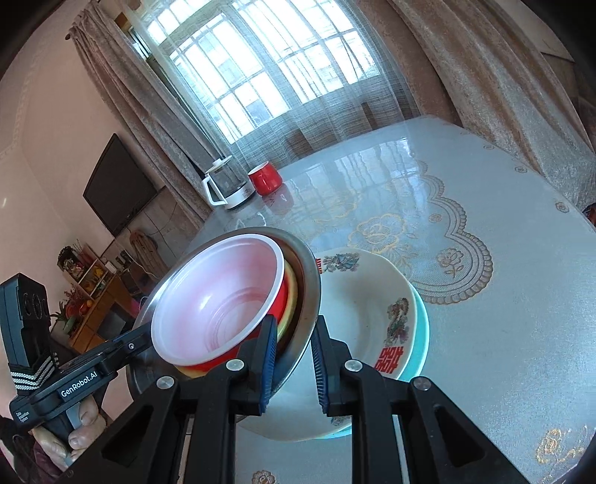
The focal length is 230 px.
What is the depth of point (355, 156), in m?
0.587
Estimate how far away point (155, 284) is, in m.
2.016
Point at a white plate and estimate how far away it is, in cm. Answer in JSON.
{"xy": [367, 299], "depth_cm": 20.6}
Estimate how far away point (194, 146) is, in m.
1.039
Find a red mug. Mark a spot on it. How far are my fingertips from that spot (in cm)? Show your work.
Where the fingertips would meet: pixel (294, 322), depth ≈ 12.9 cm
Red mug: pixel (265, 178), depth ≈ 66.3 cm
Forward = object depth - fingertip depth = 66.3 - 12.9 = 53.4 cm
Right of the fingertips ≈ -8.3 cm
Down from the fingertips ≈ -28.2 cm
Straight-line distance = sqrt(forward^2 + right^2 + down^2) = sqrt(53.4^2 + (-8.3)^2 + (-28.2)^2) = 61.0 cm
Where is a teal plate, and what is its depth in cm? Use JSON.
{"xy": [417, 360], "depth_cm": 15.4}
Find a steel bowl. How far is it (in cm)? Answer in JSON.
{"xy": [148, 367], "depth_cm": 14.3}
